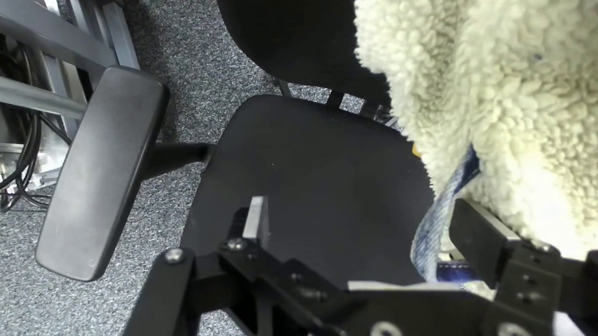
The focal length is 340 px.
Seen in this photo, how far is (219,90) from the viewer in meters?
1.090

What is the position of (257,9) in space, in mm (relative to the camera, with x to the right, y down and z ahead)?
(-44, -167, 353)

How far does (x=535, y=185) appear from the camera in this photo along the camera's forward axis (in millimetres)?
132

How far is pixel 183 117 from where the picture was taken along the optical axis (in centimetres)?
109.1

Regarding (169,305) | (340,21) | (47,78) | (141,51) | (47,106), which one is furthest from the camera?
(141,51)

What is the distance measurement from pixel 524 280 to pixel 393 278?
0.570 meters

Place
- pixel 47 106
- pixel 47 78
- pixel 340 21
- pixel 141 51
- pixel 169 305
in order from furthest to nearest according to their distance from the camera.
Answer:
pixel 141 51
pixel 47 78
pixel 47 106
pixel 340 21
pixel 169 305

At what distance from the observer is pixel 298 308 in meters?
0.083

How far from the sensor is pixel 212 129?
109.2 cm

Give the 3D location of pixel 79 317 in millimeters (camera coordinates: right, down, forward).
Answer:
(-727, 495, 1098)

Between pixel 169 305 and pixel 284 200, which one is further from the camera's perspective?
pixel 284 200

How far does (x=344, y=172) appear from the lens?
2.050 feet

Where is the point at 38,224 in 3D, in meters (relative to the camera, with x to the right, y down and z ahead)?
(-0.863, 0.188, 1.096)

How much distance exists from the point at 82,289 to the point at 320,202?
95.5 centimetres

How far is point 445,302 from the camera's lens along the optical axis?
8.6 cm

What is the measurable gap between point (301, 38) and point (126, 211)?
10.97 inches

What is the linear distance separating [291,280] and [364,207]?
546 mm

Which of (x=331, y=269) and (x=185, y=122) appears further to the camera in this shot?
(x=185, y=122)

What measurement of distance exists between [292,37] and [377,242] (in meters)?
0.400

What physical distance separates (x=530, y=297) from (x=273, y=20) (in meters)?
0.352

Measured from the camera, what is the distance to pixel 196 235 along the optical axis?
612 millimetres

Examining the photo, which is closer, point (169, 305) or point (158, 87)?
point (169, 305)

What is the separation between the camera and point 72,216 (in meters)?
0.359
